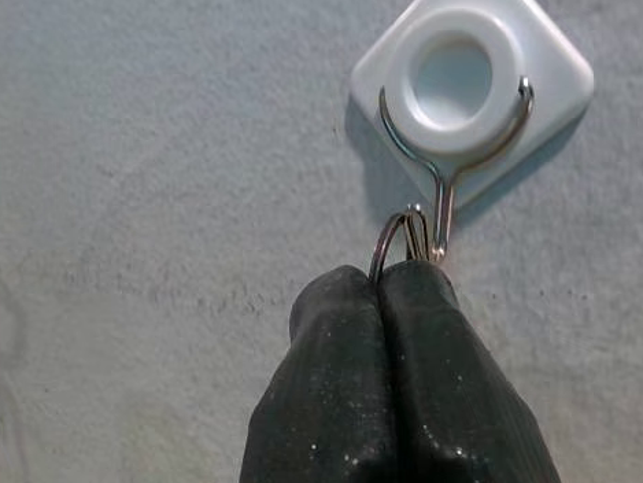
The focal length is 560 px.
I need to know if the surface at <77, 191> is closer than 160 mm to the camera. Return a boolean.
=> False
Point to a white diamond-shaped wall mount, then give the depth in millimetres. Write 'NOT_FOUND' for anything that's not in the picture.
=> <470, 72>, 116 mm
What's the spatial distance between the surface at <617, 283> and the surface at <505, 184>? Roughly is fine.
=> 30 mm
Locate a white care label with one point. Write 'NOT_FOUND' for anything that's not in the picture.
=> NOT_FOUND
